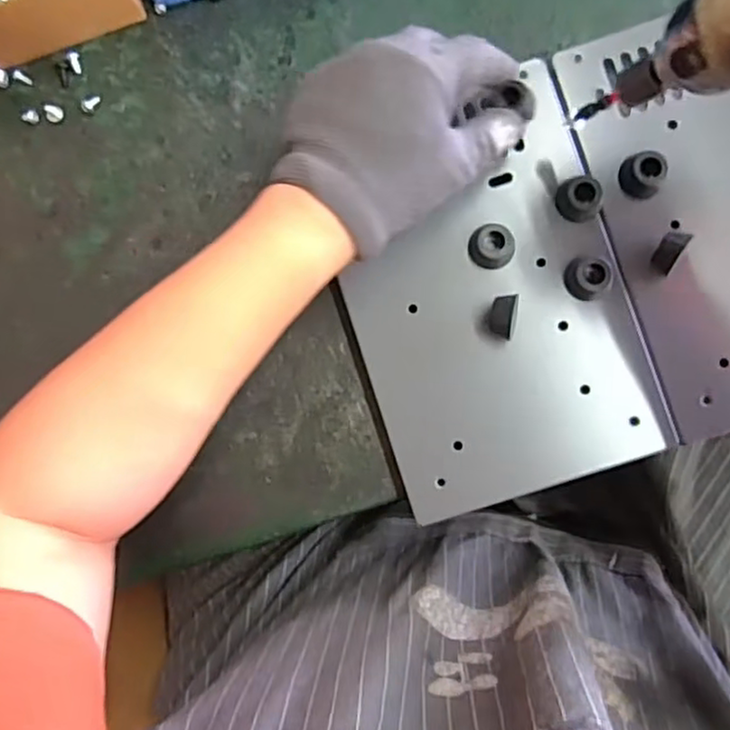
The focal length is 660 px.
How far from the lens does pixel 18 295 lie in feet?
1.32

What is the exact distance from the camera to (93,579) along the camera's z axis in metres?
0.30

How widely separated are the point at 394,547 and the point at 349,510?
0.09 meters

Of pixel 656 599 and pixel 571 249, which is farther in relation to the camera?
pixel 656 599

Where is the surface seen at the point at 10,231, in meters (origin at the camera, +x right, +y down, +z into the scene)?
(-0.215, -0.081, 0.402)

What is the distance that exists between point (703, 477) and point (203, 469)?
0.39m

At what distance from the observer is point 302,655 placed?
0.33 m

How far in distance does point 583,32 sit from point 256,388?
0.28m

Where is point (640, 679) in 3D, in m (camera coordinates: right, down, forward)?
(0.143, 0.163, 0.344)

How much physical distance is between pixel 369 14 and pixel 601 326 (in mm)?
229

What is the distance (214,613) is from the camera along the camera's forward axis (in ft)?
1.64

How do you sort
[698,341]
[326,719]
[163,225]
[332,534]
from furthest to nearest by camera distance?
[332,534] → [163,225] → [698,341] → [326,719]

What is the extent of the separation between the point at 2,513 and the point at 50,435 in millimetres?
36

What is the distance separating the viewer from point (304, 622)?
0.37m

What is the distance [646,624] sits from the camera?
0.40 meters

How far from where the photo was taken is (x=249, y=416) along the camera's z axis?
1.270 ft

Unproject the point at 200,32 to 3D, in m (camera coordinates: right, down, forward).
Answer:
(-0.100, -0.202, 0.401)

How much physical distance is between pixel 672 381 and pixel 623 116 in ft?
0.50

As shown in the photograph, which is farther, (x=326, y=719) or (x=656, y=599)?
(x=656, y=599)

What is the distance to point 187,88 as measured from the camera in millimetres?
400

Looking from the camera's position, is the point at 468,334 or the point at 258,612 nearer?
the point at 468,334

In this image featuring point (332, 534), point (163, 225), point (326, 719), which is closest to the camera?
point (326, 719)

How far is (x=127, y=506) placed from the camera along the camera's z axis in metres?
0.30
